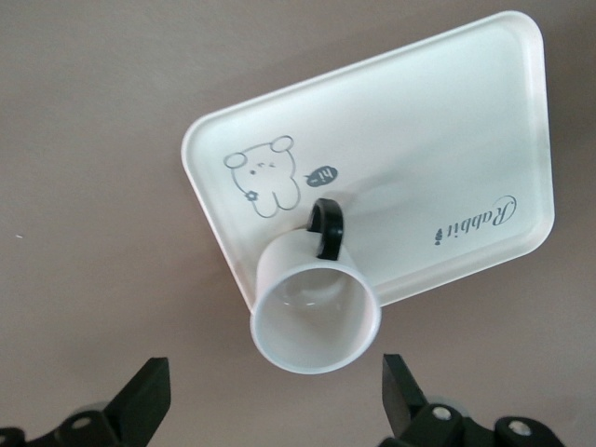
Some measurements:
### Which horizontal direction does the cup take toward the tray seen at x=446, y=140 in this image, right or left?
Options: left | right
right

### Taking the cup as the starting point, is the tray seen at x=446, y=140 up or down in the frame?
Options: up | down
up

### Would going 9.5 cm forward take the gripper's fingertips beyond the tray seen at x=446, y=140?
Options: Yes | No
No

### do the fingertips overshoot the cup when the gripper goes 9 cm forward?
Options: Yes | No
No

